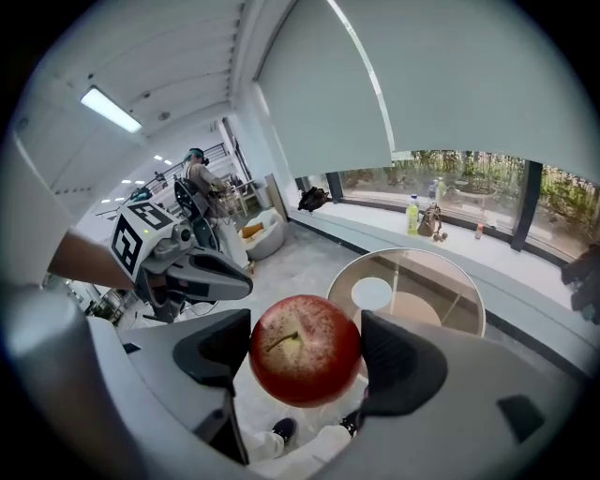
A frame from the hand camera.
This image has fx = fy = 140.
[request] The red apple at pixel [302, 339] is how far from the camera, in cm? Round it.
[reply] 7 cm.
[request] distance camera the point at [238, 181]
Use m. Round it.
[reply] 7.11 m.
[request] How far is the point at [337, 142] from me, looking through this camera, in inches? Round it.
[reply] 48 in.
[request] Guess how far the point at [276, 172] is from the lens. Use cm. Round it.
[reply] 238 cm.
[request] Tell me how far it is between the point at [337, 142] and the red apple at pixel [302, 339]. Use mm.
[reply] 1576 mm.
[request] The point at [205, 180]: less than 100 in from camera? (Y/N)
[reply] Y.
